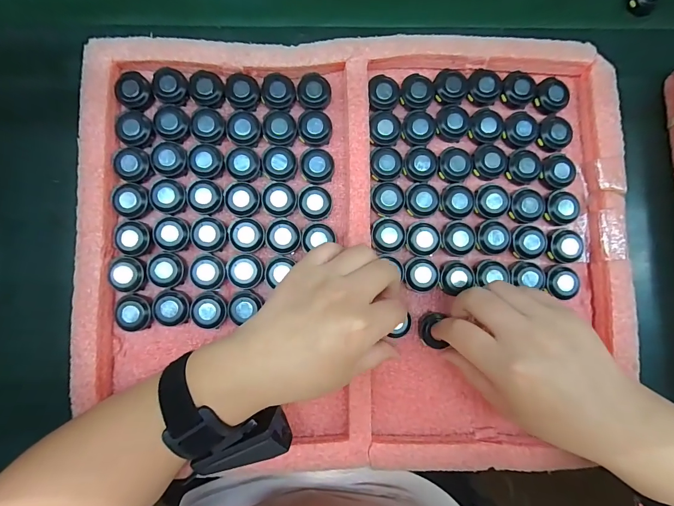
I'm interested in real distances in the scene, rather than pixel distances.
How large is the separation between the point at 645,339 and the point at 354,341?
13.47 inches

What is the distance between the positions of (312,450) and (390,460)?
6.4cm

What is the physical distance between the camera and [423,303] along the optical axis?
0.974ft

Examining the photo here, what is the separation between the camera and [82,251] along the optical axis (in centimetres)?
27.1

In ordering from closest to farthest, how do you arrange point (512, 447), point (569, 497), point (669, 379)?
point (512, 447) → point (669, 379) → point (569, 497)

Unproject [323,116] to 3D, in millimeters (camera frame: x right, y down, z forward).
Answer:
(-11, -118, 289)

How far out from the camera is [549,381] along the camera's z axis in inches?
7.98

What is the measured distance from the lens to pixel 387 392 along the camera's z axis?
0.291m

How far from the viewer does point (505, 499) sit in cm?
69.5

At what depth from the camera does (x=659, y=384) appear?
0.334 m

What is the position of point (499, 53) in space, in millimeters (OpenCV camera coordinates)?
(141, -173, 291)

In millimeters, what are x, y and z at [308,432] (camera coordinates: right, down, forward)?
(-24, 153, 286)

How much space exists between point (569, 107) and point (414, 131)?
0.157 meters

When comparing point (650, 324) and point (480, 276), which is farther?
point (650, 324)

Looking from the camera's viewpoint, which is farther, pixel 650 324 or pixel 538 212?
pixel 650 324

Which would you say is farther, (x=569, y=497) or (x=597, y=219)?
(x=569, y=497)

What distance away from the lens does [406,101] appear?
0.295 metres

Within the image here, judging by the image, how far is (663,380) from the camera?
0.332 m

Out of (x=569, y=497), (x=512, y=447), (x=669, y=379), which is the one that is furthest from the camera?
(x=569, y=497)

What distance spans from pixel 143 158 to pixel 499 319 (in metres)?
0.304

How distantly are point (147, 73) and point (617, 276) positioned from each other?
1.440ft

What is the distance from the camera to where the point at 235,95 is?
28.6 centimetres

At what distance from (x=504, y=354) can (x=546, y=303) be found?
1.99 inches
